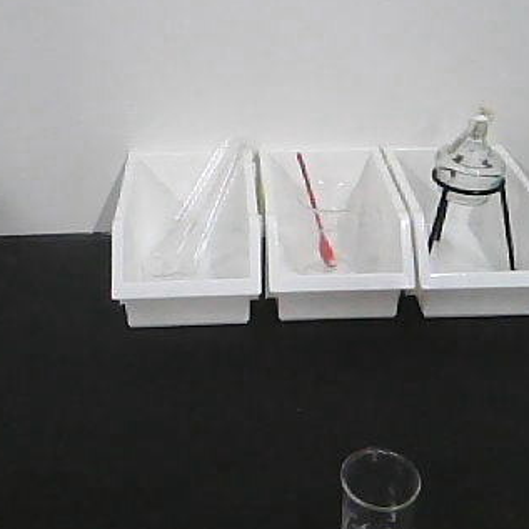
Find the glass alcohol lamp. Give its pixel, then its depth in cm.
(471, 159), 91.7 cm
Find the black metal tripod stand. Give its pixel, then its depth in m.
(438, 224), 1.051 m
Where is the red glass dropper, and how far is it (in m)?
(326, 246), 0.984 m
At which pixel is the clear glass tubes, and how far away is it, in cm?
(194, 202), 103.4 cm
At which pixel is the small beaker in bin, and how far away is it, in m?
(329, 229), 0.997 m
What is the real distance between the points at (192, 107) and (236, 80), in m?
0.06
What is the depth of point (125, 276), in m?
0.85
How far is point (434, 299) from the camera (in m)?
0.88
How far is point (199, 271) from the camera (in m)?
0.97
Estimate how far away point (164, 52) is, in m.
0.98
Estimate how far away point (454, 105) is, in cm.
102.4
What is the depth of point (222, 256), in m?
1.01
